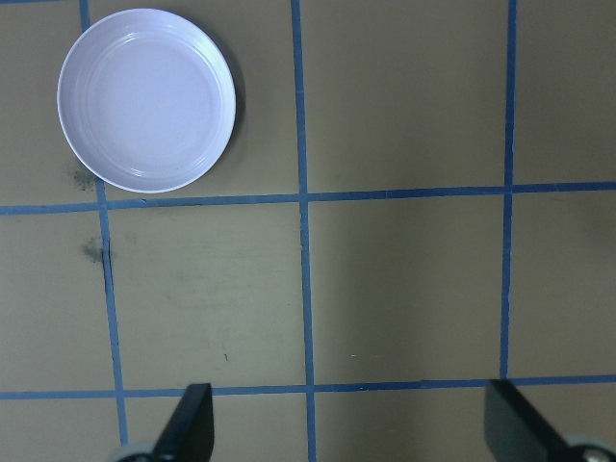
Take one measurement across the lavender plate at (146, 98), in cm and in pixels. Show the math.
Actual size ≈ 20.0 cm
Edges: (57, 101), (235, 101)
Size in pixels = 235 - 57 = 178 px
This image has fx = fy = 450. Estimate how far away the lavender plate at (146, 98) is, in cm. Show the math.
Depth = focal length · actual size / size in pixels = 450 · 20.0 / 178 = 50.6 cm
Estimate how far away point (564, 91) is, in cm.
50.8
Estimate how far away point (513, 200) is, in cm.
52.4
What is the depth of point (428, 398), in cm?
55.6
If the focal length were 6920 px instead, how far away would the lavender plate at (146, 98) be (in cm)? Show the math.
Depth = focal length · actual size / size in pixels = 6920 · 20.0 / 178 = 777.5 cm
